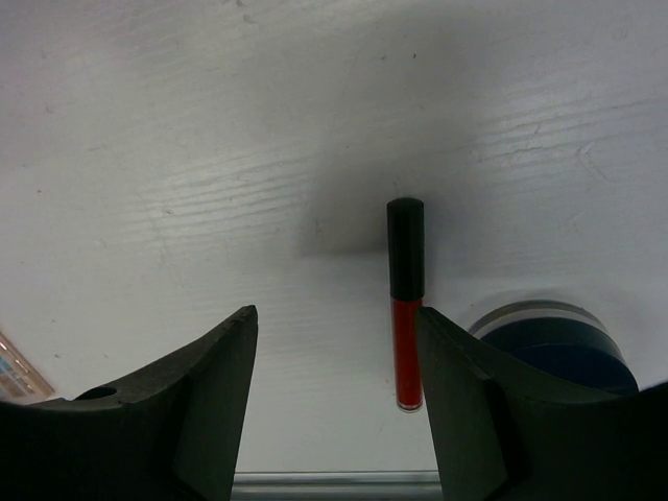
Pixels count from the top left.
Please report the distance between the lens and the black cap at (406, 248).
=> That's 5.9 inches.
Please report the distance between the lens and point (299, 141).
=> That's 5.8 inches.
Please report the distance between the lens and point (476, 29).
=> That's 4.8 inches.
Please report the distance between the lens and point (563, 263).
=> That's 6.0 inches.
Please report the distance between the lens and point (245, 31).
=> That's 5.2 inches.
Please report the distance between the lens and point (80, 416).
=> That's 1.9 inches.
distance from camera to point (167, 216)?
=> Looks like 6.8 inches.
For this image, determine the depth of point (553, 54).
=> It's 4.8 inches away.
